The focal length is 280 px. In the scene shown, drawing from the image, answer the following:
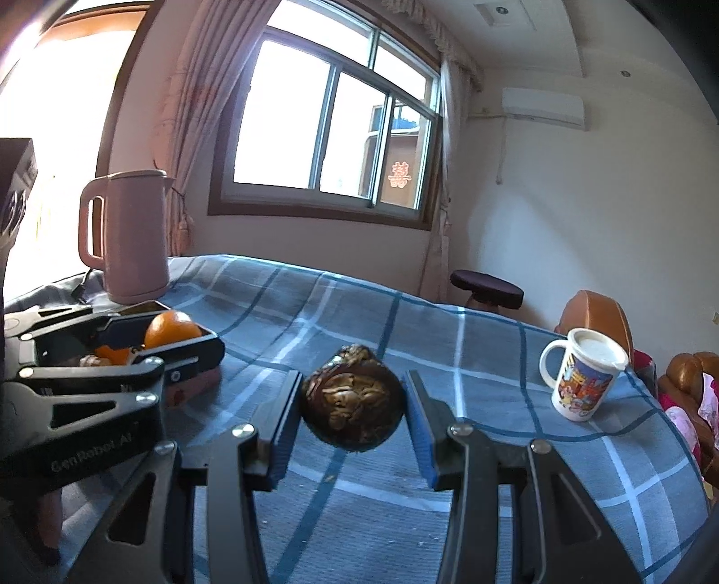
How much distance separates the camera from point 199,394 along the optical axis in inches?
8.83

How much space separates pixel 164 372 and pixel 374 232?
6.103 ft

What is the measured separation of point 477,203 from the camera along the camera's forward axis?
88.41 inches

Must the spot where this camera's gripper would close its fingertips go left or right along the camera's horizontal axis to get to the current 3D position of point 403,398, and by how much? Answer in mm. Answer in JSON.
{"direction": "right", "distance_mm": 20}

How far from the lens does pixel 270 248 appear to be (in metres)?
1.349

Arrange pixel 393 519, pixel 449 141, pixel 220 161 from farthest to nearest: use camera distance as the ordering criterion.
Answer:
pixel 449 141 → pixel 220 161 → pixel 393 519

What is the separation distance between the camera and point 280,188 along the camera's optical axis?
131.8cm

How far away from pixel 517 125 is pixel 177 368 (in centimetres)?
282.1

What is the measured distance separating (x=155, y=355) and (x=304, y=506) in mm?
132

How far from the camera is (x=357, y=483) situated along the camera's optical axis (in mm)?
170

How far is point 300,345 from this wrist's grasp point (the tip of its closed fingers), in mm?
210

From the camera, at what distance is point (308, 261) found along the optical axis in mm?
1557

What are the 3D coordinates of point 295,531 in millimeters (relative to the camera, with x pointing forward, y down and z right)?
(125, 138, -34)

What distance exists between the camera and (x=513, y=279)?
2.133 m

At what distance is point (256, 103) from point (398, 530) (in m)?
1.560

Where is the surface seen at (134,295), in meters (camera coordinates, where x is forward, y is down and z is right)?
(0.364, -0.020, -0.371)

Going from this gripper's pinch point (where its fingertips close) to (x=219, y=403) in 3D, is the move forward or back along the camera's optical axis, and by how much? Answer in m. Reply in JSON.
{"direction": "forward", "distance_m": 0.090}

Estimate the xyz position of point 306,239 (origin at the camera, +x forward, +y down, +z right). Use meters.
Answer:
(1.489, -0.378, -0.250)

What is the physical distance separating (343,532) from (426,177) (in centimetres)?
244.3

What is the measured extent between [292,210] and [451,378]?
50.05 inches

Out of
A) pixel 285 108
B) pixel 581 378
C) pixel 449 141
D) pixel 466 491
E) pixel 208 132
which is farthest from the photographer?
pixel 449 141

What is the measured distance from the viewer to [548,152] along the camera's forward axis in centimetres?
161.0

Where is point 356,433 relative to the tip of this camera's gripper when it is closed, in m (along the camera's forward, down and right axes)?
(-0.035, 0.010, 0.001)

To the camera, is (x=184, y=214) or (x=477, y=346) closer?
(x=477, y=346)

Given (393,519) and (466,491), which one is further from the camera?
(393,519)

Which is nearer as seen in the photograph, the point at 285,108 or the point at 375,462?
the point at 375,462

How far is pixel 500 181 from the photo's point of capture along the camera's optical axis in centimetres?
202.3
